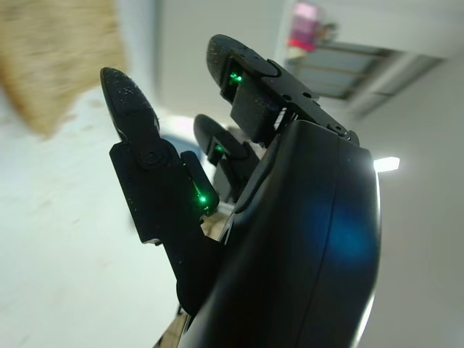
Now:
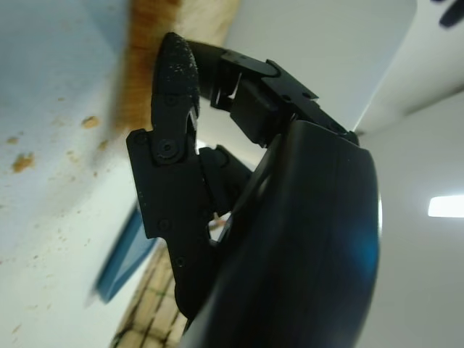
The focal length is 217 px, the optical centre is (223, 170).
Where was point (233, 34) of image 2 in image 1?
[170, 37]
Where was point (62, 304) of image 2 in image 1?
[106, 225]
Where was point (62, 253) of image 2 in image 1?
[90, 190]
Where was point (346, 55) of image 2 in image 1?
[251, 19]
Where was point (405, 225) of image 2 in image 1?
out of view
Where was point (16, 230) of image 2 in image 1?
[56, 171]
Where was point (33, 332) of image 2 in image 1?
[89, 234]
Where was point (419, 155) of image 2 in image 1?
out of view
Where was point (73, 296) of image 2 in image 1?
[113, 222]
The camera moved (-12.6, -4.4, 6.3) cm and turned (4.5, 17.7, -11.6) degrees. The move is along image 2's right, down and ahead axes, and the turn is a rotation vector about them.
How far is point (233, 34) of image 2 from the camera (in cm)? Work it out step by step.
Match in image 1: (170, 37)
Lens distortion: small
With the camera's turn undone = (170, 37) rotated by (-4.5, -17.7, 11.6) degrees = (126, 31)
Shift in x = 126 - 233 = -107 px
Pixels from centre = 126 - 223 = -97 px
Depth = (focal length * move right - pixels from centre * move ahead) / shift = (217 * (-12.6) - (-97) * 6.3) / (-107) = (-2734.2 - (-611.1)) / (-107) = -2123.1 / (-107) = 19.8 cm
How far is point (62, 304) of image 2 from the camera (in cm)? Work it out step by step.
Match in image 1: (106, 225)
Lens distortion: small
With the camera's turn undone = (106, 225) rotated by (-4.5, -17.7, 11.6) degrees = (-21, 221)
Shift in x = -21 - 62 = -83 px
Pixels from centre = -21 - 223 = -244 px
Depth = (focal length * move right - pixels from centre * move ahead) / shift = (217 * (-12.6) - (-244) * 6.3) / (-83) = (-2734.2 - (-1537.2)) / (-83) = -1197 / (-83) = 14.4 cm
